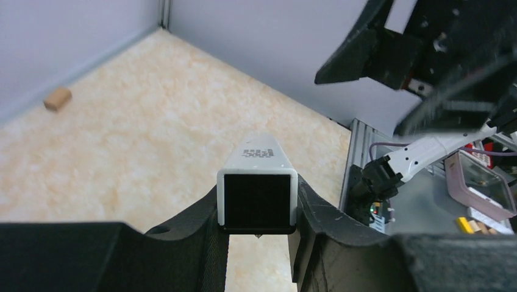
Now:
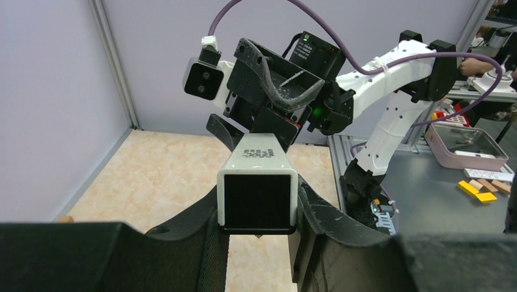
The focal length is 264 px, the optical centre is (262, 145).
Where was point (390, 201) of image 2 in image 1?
[390, 208]
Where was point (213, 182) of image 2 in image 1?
[227, 117]
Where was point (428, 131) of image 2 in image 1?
[452, 157]
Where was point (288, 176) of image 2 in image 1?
moved
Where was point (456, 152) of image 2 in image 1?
[470, 189]
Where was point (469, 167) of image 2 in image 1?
[474, 207]
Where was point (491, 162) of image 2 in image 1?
[497, 210]
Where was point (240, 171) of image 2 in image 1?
moved
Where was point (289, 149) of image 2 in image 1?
[312, 117]
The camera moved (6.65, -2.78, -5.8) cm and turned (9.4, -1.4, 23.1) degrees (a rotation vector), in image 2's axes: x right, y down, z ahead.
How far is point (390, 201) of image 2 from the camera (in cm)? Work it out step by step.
Same point in image 1: (390, 208)
Lens distortion: small
With the camera's turn undone = (390, 208) rotated by (-9.4, 1.4, -23.1) degrees = (427, 195)
Disparity in x = 427 − 390 = 37 px
Pixels from centre = 427 − 262 = 165 px
Depth = (focal length × move right − pixels from centre × move ahead) / disparity = (264 × 6.65 − 165 × (-5.8)) / 37 = (1755.6 − (-957)) / 37 = 2712.6 / 37 = 73.3 cm
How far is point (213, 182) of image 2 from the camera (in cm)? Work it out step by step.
Same point in image 1: (227, 117)
Lens distortion: small
With the camera's turn undone = (227, 117) rotated by (-9.4, 1.4, -23.1) degrees = (234, 174)
Disparity in x = 234 − 213 = 21 px
Pixels from centre = 234 − 262 = -28 px
Depth = (focal length × move right − pixels from centre × move ahead) / disparity = (264 × 6.65 − (-28) × (-5.8)) / 21 = (1755.6 − 162.4) / 21 = 1593.2 / 21 = 75.9 cm
